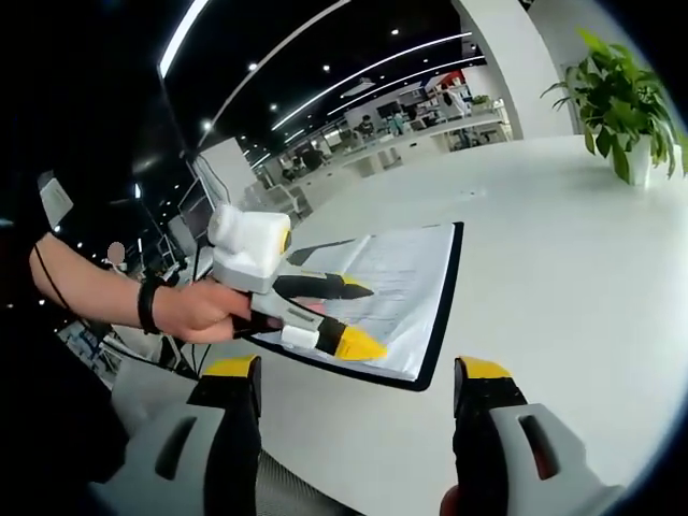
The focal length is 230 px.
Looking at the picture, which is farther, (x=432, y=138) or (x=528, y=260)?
(x=432, y=138)

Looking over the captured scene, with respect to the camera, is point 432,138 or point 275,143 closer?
point 432,138

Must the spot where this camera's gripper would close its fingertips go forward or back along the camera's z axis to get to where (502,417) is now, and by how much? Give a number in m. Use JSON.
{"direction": "back", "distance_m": 0.087}

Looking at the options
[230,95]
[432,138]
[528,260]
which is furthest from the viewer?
[230,95]

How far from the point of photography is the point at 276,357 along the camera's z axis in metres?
0.315

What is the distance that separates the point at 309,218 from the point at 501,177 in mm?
756

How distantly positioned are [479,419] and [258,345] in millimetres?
389

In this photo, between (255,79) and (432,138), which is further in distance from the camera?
(255,79)

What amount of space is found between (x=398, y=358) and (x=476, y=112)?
4.933m

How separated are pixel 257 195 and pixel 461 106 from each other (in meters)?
4.216

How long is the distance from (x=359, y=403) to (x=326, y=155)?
5314mm

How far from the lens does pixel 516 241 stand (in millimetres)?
278

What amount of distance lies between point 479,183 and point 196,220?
955mm

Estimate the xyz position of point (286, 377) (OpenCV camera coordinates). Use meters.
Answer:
(-0.090, 0.156, 0.272)

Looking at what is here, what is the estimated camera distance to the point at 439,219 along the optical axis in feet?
1.439

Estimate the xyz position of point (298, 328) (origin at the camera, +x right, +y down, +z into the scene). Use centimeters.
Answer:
(-4.7, 5.7, 18.8)

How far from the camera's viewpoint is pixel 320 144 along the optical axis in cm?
475.5

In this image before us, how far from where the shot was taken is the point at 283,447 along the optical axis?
0.587 feet

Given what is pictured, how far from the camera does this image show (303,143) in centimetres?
467.2

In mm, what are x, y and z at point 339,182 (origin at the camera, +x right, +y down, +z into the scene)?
(-165, -1001, 2692)

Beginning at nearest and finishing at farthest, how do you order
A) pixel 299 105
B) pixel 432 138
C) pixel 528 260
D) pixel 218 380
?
pixel 218 380, pixel 528 260, pixel 432 138, pixel 299 105

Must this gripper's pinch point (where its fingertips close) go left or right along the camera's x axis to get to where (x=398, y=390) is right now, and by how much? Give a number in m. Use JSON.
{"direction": "right", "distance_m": 0.041}

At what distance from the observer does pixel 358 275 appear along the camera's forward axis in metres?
0.384

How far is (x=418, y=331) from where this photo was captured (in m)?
0.232

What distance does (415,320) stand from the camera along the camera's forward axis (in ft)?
0.800

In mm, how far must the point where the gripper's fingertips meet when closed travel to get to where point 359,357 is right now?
75

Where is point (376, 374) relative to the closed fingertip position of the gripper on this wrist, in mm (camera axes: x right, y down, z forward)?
(22, 57, 96)
